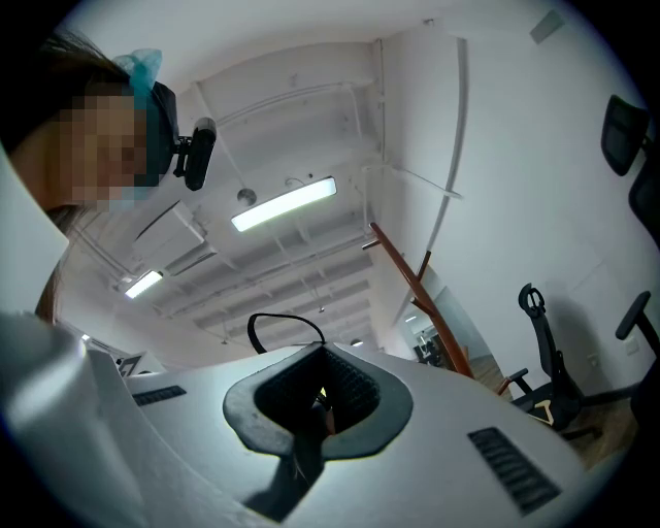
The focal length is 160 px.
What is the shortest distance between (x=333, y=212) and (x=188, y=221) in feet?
6.902

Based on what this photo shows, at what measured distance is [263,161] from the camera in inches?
63.99

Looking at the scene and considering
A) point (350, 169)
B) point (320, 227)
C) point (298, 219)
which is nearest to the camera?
point (350, 169)

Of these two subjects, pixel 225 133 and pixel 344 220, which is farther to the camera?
pixel 344 220

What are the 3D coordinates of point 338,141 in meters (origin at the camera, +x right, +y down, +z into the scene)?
(0.131, -1.592, 1.708)

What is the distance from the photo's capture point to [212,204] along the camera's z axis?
5.700ft

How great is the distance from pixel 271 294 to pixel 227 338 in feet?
7.710

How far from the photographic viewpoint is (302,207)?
234.5 centimetres

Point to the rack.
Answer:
(422, 303)

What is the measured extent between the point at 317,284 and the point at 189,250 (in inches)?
117.78

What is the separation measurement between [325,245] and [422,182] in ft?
6.237

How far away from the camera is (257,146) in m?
1.476

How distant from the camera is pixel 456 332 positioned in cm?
377.2

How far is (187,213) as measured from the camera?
1326 mm

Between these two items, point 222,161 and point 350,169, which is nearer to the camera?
point 222,161

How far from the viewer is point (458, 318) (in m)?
3.614

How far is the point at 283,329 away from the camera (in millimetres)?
5067

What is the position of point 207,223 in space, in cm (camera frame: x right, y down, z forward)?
(-175.5, -60.3, 189.4)
